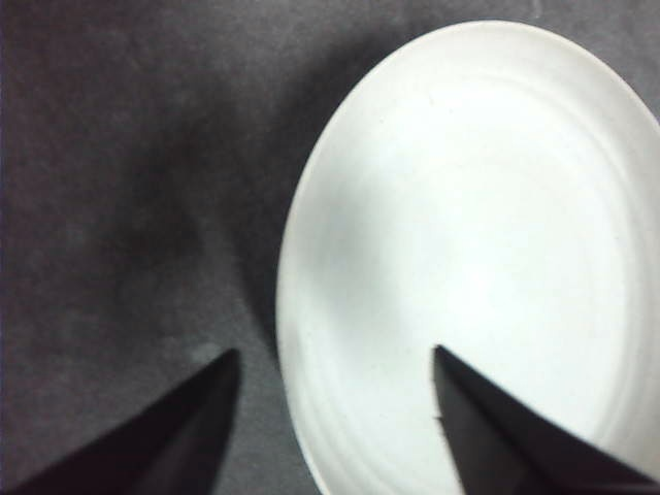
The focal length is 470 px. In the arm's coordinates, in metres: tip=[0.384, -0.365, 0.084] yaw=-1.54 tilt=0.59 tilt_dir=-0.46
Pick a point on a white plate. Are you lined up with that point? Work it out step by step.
White plate: at (474, 237)
Where the gripper would land: (310, 353)
Offset right in the picture ~ 0.075 m
Offset up in the picture ~ 0.045 m
Picture right, in the arm's axes = (cos(yaw), sin(yaw)) = (cos(-1.54), sin(-1.54)) = (0.031, -1.000)
Picture up, in the arm's axes = (-sin(yaw), cos(yaw)) = (1.000, 0.031)
Move = offset right * picture right + offset up * picture up = 0.075 * (0.031, -1.000) + 0.045 * (1.000, 0.031) = (0.047, -0.074) m
Target = tip + move = (0.384, -0.365) + (0.047, -0.074) = (0.431, -0.439) m
Length of the move = sqrt(0.047**2 + (-0.074)**2) = 0.088 m
Lined up (within 0.02 m)? 0.088 >= 0.02, so no
